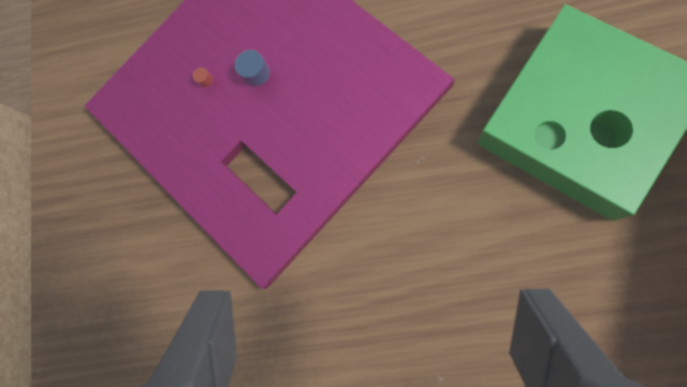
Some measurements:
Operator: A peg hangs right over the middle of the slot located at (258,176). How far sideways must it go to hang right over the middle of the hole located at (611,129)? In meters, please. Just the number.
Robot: 0.187
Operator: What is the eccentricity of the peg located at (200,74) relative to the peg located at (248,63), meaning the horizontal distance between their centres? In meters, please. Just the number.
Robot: 0.032
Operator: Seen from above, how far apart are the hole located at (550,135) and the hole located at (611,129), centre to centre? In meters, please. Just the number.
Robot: 0.029
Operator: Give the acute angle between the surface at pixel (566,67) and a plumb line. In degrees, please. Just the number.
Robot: 90
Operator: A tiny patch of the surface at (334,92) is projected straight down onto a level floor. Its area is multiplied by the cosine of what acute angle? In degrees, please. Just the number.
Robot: 0
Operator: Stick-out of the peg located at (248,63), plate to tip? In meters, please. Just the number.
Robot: 0.013
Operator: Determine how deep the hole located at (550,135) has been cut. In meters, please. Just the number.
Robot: 0.006
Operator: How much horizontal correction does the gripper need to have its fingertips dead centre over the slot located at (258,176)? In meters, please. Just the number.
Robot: 0.106
